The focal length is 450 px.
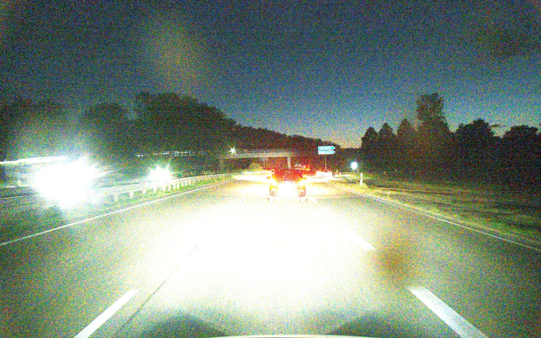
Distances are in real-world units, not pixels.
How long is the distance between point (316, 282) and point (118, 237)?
5326 mm

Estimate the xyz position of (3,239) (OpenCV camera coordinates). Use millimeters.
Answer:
(-5604, 1441, 9397)

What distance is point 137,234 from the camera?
33.8 feet

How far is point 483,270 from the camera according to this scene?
23.1 ft

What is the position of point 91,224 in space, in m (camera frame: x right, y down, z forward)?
(-4.81, 1.46, 11.92)

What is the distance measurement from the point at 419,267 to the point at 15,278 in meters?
5.94

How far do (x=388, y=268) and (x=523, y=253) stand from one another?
3133 millimetres

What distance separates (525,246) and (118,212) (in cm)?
1182

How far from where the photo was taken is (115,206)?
1755cm

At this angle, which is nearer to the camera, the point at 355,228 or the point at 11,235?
the point at 11,235

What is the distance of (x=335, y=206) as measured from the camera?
18533 millimetres

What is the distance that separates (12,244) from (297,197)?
38.3 feet

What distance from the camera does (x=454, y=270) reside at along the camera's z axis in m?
6.98

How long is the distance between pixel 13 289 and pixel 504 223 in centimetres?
1092

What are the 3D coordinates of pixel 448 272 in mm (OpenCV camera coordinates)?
(2625, 1533, 6876)

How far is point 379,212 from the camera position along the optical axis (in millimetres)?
16393

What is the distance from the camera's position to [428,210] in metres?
16.5

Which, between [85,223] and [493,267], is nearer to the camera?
[493,267]

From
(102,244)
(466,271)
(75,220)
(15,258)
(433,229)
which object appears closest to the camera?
(466,271)

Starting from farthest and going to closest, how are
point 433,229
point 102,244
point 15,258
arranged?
point 433,229
point 102,244
point 15,258

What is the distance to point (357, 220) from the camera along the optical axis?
13.9 metres

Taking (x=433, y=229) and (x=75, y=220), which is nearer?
(x=433, y=229)

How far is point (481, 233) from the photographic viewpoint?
11076 millimetres
